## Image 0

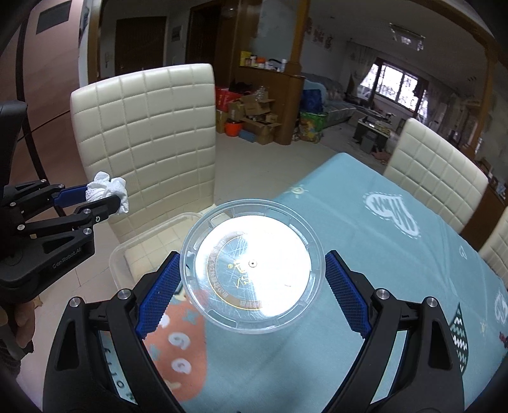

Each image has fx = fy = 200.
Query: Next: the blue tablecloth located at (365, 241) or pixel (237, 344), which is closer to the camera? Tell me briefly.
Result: pixel (237, 344)
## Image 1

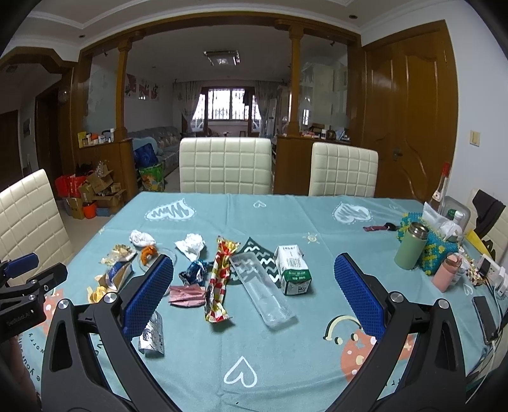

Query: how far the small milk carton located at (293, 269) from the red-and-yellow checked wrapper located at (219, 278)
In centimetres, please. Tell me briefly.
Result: About 13.3 cm, straight-line.
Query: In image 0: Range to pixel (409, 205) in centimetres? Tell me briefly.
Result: Around 39.1 cm.
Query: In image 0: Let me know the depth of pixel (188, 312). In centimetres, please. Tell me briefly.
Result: 18.0 cm or so.
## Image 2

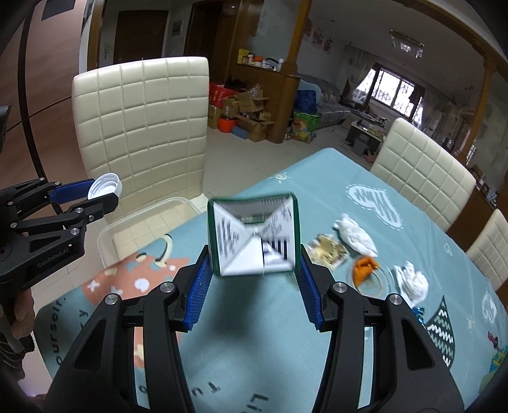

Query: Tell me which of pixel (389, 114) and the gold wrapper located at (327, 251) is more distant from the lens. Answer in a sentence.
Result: Pixel (389, 114) is more distant.
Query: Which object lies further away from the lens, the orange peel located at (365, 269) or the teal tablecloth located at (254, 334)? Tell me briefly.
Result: The orange peel, by depth.
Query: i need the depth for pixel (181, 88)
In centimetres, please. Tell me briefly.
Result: 44.2 cm from the camera.
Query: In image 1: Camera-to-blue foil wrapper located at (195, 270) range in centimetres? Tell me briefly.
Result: Roughly 32.6 cm.
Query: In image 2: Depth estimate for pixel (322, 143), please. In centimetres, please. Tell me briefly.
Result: About 270.5 cm.
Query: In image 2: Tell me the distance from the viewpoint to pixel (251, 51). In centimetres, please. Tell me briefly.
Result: 202.2 cm.
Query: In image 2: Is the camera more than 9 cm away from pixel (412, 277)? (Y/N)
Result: Y
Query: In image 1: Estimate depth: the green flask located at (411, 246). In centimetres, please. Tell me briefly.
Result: Around 33.7 cm.
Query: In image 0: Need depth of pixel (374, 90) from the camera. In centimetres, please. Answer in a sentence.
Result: I'd estimate 398.8 cm.
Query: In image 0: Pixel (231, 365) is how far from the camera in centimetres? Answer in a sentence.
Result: I'd estimate 14.3 cm.
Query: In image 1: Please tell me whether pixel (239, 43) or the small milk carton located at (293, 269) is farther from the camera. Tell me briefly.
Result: Pixel (239, 43), I'd say.
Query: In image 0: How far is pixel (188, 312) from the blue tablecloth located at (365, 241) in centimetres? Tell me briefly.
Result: Around 28.5 cm.
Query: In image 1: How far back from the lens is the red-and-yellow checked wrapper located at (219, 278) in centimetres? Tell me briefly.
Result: 32.7 cm, roughly.
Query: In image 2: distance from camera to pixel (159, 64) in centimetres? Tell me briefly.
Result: Approximately 37.0 cm.
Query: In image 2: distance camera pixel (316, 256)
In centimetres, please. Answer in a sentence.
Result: It's roughly 22.5 cm from the lens.
